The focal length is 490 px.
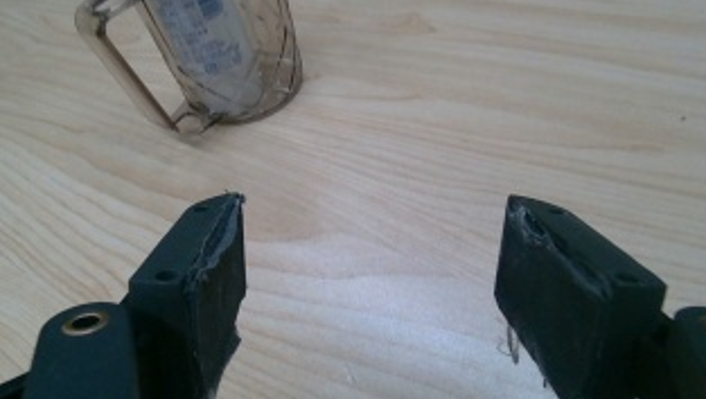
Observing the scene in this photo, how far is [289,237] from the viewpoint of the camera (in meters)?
0.216

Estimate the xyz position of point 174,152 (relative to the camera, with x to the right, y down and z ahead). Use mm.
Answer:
(-99, -26, 269)

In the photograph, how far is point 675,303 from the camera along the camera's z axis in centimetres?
17.1

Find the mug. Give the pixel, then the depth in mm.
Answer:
(206,37), 232 mm

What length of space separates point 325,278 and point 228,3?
5.23 inches

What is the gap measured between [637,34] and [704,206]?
119mm

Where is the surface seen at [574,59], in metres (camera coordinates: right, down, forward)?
(0.116, -0.074, 0.265)

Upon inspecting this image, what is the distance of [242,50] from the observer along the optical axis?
24.4cm

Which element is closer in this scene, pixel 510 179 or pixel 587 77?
pixel 510 179

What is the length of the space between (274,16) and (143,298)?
0.679 feet

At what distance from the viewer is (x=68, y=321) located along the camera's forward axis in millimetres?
64

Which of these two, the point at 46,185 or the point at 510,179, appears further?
the point at 46,185

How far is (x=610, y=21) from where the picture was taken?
28.1cm

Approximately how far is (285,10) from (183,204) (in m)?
0.113

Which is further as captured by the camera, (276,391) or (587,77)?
(587,77)

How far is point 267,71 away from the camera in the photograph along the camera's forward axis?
259mm

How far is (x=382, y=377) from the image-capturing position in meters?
0.170

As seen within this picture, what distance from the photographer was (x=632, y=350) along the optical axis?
0.072 meters
